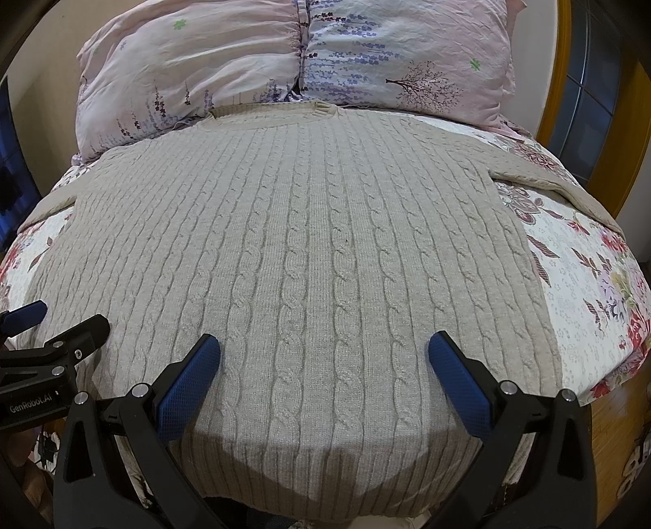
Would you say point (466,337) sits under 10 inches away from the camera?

Yes.

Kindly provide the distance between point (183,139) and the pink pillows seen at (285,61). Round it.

8 inches.

